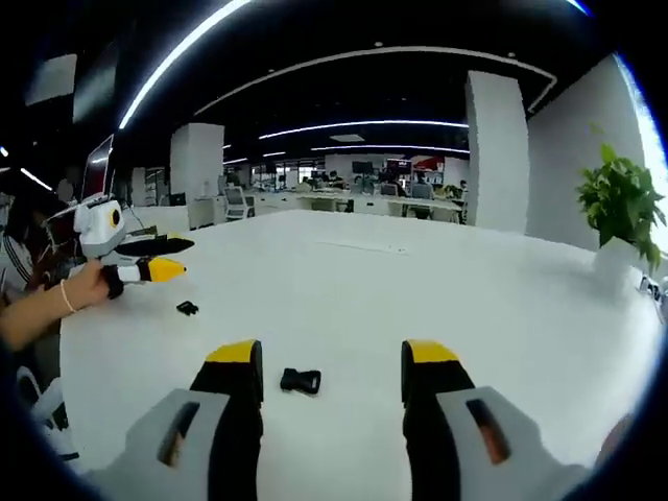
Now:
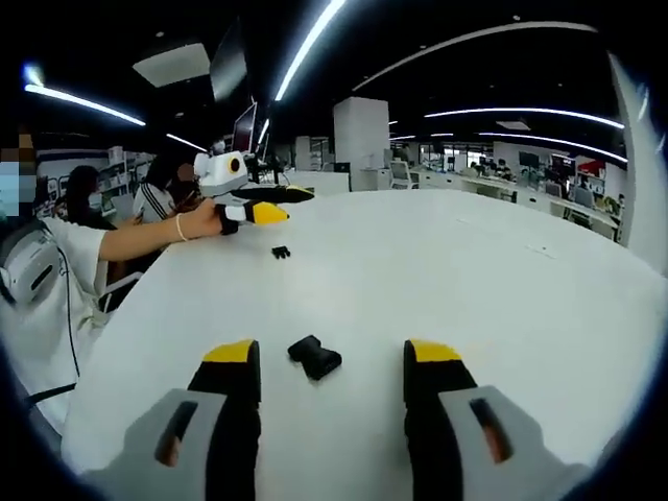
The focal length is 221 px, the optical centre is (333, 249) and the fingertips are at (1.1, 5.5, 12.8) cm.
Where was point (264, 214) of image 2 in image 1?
[161, 270]
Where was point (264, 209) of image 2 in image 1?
[160, 265]
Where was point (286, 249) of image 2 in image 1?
[191, 304]
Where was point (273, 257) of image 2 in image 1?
[183, 314]
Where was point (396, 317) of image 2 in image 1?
[322, 342]
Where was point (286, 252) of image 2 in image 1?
[193, 306]
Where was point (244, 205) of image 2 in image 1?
[137, 263]
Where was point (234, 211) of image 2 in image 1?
[127, 271]
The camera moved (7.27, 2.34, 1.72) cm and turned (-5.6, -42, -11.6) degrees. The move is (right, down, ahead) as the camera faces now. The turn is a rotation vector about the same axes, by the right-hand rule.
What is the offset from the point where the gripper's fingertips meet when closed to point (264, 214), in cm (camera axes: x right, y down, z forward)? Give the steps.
In image 1: (161, 270)
Lens distortion: too large to triangulate
Depth ≈ 29.3 cm
Right of the camera ≈ -9.5 cm
Down from the camera ≈ -4.8 cm
From the fingertips = (right, down, depth) - fingertips = (-9.5, -4.8, 29.3) - (1.1, 5.5, 12.8) = (-10.6, -10.3, 16.5) cm
Between the fingers? no
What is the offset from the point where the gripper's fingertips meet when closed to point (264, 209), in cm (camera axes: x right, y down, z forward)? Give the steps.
In image 1: (160, 265)
Lens distortion: too large to triangulate
Depth ≈ 29.1 cm
Right of the camera ≈ -9.5 cm
Down from the camera ≈ -5.5 cm
From the fingertips = (right, down, depth) - fingertips = (-9.5, -5.5, 29.1) - (1.1, 5.5, 12.8) = (-10.6, -11.0, 16.3) cm
Between the fingers? no
